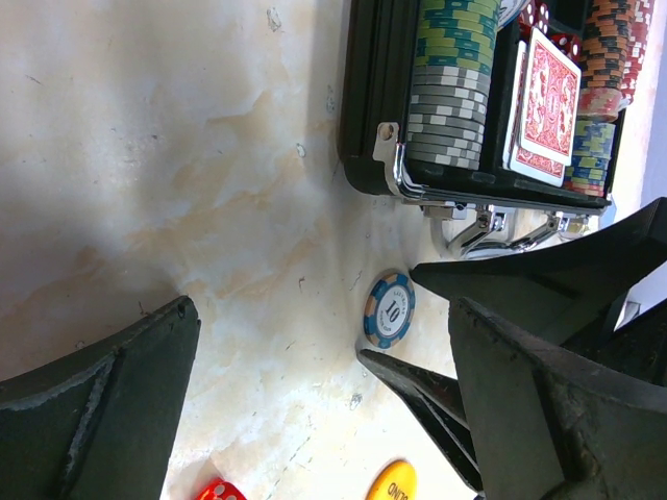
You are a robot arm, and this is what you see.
Euclidean the surface at column 509, row 417–the surface at column 72, row 99: 13.5 cm
estimated depth of the surface at column 437, row 390: 17.7 cm
distance from camera to the surface at column 632, row 60: 32.7 cm
the surface at column 437, row 390 / the surface at column 632, row 60 distance: 30.0 cm
camera depth of the surface at column 50, row 458: 6.8 cm
the surface at column 417, row 101 range from camera: 17.1 cm
the surface at column 511, row 314 depth estimate: 21.2 cm
the surface at column 72, row 99 depth (from camera): 11.7 cm
